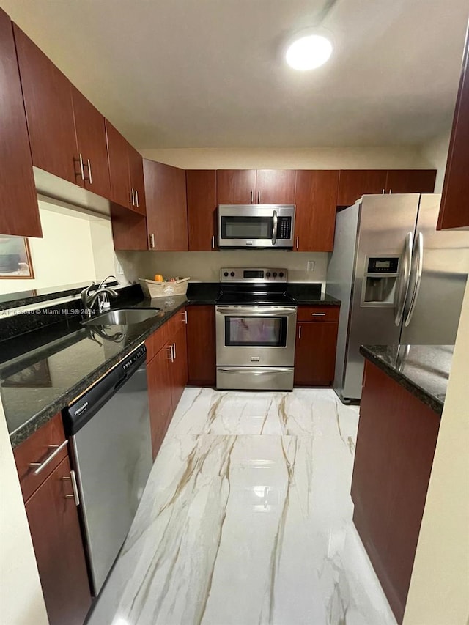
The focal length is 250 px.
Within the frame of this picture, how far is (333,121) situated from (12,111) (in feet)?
7.42

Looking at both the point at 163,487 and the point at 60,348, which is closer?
the point at 60,348

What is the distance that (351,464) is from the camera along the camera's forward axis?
168 cm

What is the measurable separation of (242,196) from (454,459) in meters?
2.51

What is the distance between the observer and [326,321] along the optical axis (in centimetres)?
249

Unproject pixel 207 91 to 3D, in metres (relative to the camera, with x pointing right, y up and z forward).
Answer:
(-0.19, 1.55, 1.78)

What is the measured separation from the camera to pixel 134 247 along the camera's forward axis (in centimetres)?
232

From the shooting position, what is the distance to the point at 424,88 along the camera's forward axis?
174 cm

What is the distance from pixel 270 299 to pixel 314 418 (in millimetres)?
1177

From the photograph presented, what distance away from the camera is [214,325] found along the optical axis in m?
2.54

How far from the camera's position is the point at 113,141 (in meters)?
1.66

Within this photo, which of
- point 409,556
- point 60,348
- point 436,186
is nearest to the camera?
point 409,556

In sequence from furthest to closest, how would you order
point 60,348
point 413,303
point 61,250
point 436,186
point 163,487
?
point 436,186 → point 413,303 → point 61,250 → point 163,487 → point 60,348

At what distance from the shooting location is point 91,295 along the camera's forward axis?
1.77 meters

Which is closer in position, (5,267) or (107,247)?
(5,267)

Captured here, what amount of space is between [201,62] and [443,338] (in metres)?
2.78

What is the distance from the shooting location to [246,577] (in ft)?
3.59

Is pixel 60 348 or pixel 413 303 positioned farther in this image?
pixel 413 303

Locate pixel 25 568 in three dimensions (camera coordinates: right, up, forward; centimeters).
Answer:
(-47, -58, 57)

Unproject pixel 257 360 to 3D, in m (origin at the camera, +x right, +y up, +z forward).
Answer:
(0.23, -0.48, 2.53)

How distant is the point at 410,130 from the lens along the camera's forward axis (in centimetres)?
231

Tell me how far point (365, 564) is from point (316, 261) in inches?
99.6

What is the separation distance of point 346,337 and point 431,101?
190 cm
